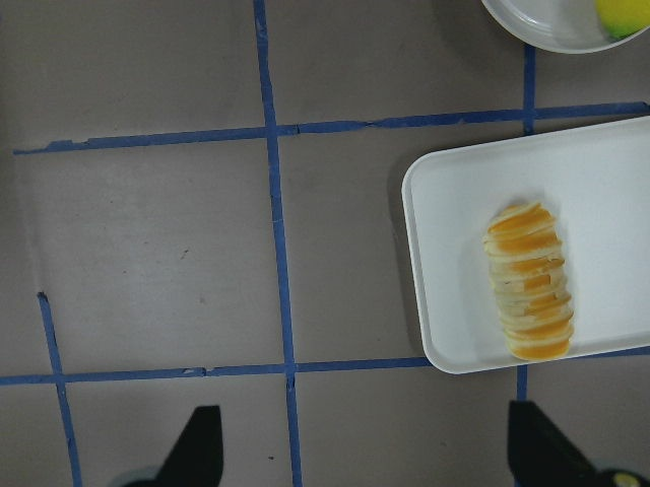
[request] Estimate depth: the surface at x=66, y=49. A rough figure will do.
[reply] 17 in
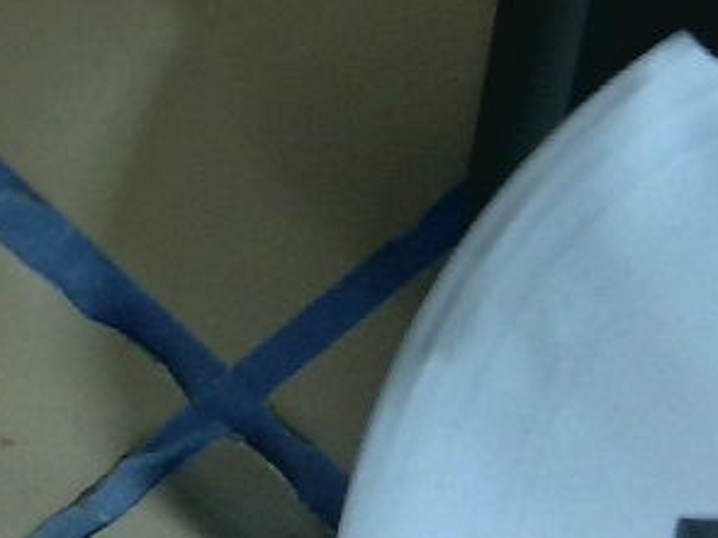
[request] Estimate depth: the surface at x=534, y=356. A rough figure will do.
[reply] 7 in
